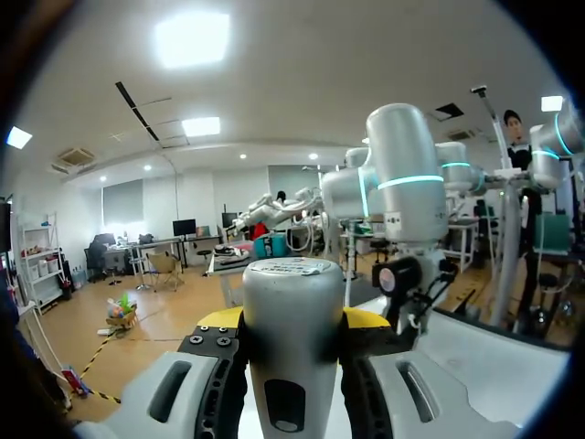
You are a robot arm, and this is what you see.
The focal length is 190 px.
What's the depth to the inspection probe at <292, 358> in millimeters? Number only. 70
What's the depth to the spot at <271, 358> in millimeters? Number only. 72
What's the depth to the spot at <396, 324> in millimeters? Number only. 217
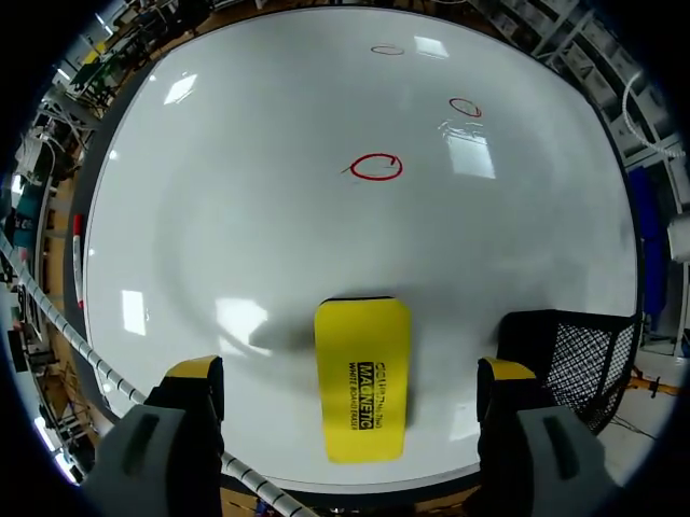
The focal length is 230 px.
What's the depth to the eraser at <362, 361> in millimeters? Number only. 109
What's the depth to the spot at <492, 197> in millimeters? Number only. 146
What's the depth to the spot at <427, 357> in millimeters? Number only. 137
